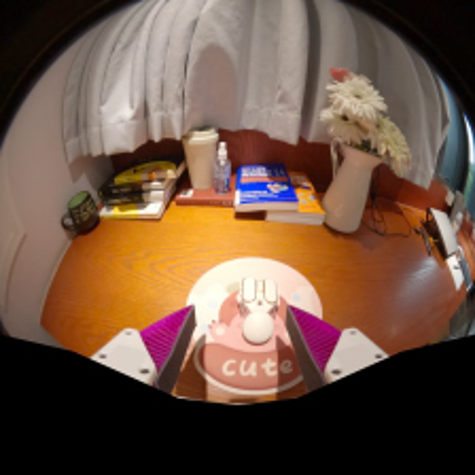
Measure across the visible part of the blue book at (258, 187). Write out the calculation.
Actual size ≈ 14.0 cm
Endpoints: (236, 187), (291, 187)
Size in pixels = 291 - 236 = 55 px
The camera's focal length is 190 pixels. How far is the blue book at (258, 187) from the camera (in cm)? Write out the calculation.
Depth = focal length × actual size / size in pixels = 190 × 14.0 / 55 = 48.4 cm
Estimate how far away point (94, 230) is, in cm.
40.8
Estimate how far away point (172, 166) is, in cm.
44.4
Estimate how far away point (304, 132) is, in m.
0.404
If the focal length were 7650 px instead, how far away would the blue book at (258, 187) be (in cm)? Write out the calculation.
Depth = focal length × actual size / size in pixels = 7650 × 14.0 / 55 = 1947.3 cm
